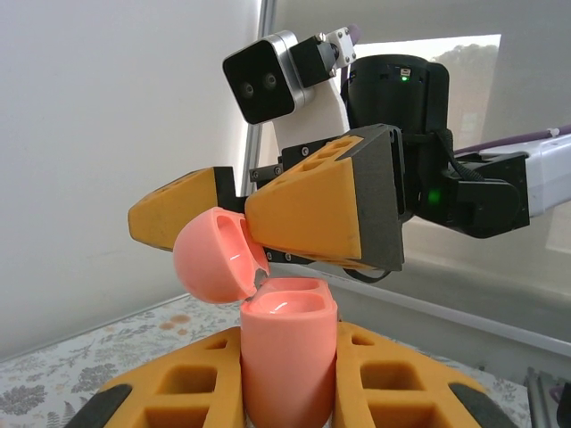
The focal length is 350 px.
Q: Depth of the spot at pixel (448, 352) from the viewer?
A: 32.1 inches
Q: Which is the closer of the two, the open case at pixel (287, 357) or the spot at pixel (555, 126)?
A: the open case at pixel (287, 357)
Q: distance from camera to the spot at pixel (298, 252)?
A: 4.7 inches
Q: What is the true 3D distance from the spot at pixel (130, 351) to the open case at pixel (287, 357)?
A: 25.1 inches
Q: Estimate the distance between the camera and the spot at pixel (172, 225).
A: 7.7 inches
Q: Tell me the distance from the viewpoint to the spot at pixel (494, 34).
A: 28.7 inches
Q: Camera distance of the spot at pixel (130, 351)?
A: 23.9 inches
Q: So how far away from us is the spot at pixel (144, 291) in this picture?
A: 32.2 inches
